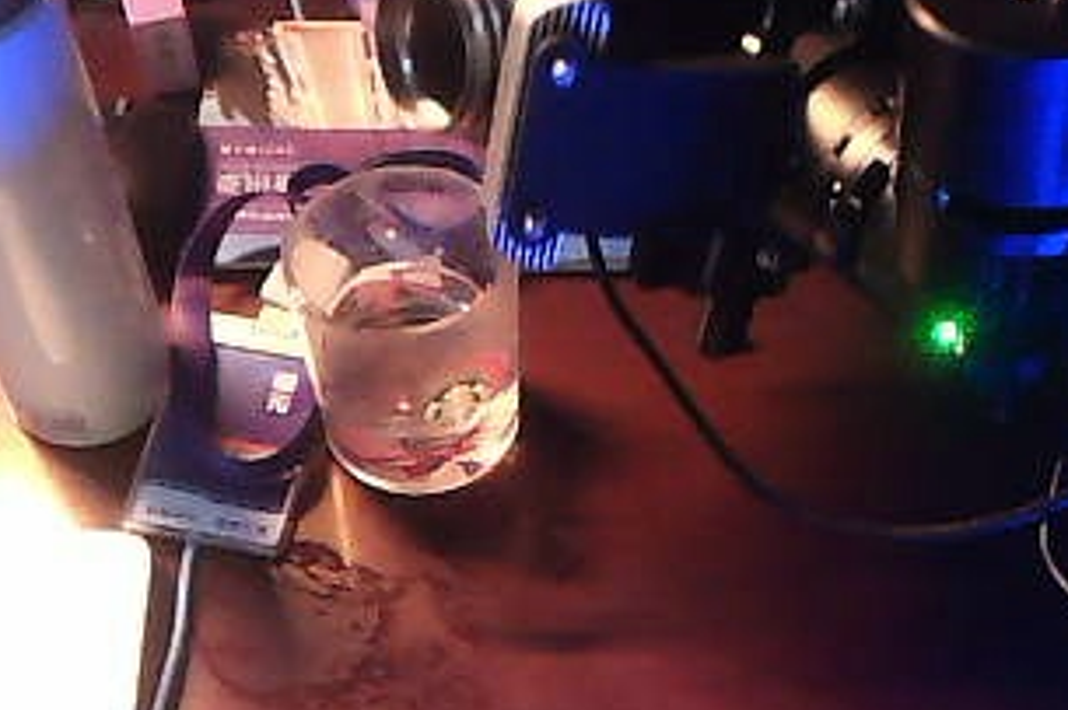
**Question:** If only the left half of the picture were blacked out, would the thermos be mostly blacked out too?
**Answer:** yes

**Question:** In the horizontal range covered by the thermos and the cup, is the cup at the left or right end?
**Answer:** right

